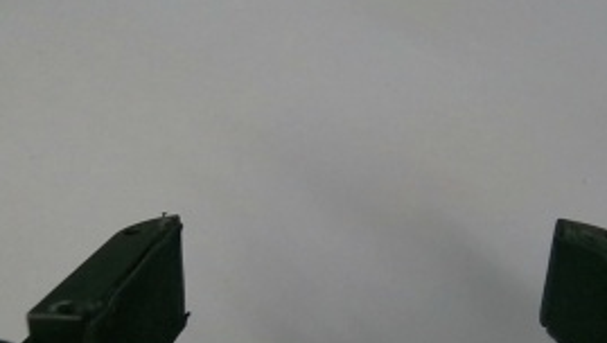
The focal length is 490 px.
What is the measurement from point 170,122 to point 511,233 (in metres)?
0.148

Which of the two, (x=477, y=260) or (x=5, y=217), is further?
(x=5, y=217)

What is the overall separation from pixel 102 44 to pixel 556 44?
224mm

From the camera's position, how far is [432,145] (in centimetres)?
19.9

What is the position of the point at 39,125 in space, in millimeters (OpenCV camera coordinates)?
(-120, -21, 228)

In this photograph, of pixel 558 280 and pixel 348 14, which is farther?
pixel 348 14

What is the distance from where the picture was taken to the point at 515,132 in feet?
0.652

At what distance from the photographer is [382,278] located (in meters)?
0.165

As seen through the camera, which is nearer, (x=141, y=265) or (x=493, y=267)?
(x=141, y=265)

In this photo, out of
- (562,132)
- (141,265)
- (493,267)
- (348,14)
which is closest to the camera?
(141,265)

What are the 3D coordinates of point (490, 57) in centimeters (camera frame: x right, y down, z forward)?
(8.6, -5.2, 22.8)

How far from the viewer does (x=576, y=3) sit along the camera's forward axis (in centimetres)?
24.6

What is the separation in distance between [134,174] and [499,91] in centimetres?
16.0

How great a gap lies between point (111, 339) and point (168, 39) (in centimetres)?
21.7

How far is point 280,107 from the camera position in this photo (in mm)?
221

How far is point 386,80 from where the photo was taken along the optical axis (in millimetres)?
224

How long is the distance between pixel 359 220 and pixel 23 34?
0.215m

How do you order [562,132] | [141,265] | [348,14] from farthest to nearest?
[348,14] → [562,132] → [141,265]

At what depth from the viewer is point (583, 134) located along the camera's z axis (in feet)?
0.639

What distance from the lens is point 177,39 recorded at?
0.257m

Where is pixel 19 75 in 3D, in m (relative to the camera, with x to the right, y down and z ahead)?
(-0.142, -0.048, 0.252)

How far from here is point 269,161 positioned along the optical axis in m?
0.202

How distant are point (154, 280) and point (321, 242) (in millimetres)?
103
